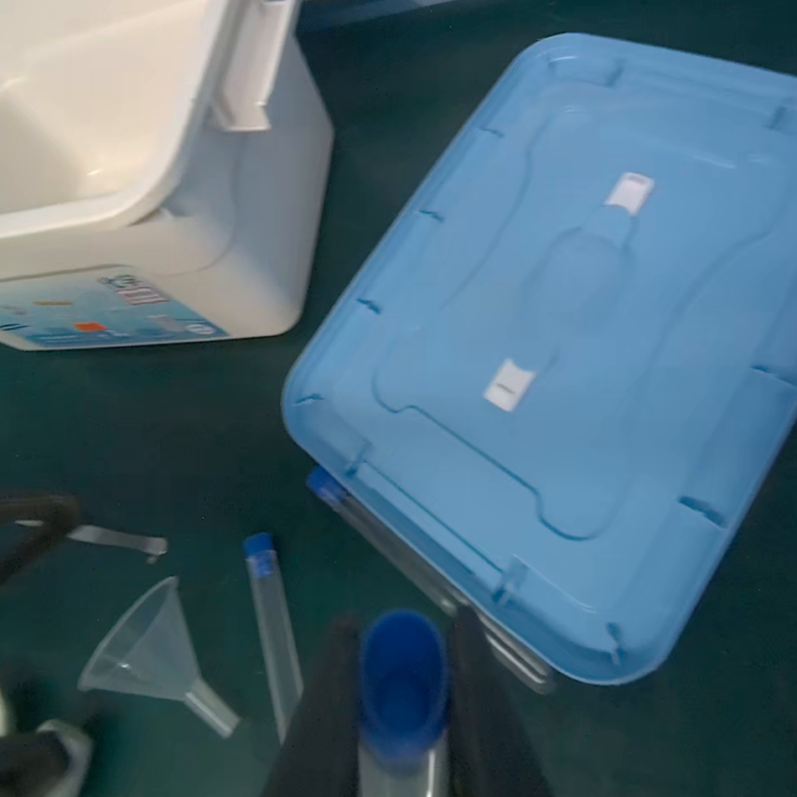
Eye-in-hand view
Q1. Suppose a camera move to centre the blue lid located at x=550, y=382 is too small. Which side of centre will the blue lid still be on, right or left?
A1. right

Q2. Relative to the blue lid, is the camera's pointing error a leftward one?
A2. yes

